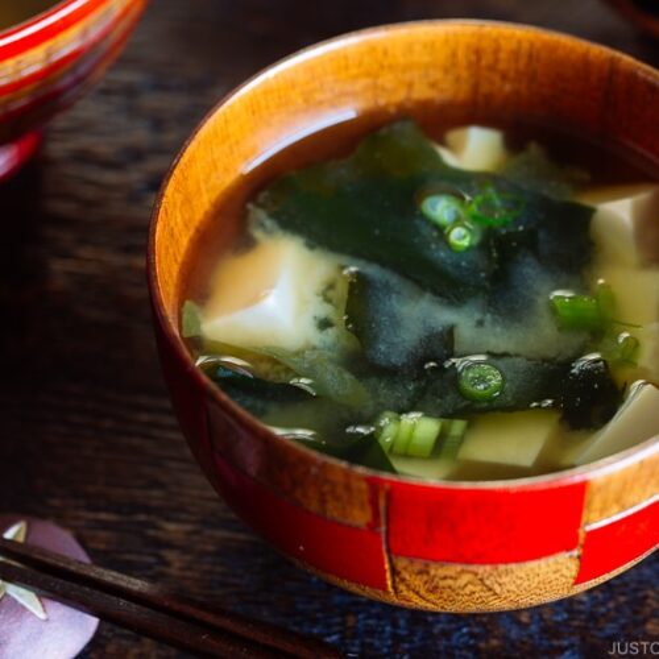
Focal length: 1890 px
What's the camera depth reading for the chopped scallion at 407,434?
0.315m or so.
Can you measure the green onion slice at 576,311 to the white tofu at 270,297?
It's about 0.054m.
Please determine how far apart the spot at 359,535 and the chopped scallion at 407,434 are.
It comes to 0.025m.
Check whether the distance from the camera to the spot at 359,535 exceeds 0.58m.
no
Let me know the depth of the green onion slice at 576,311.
The depth is 0.335m.
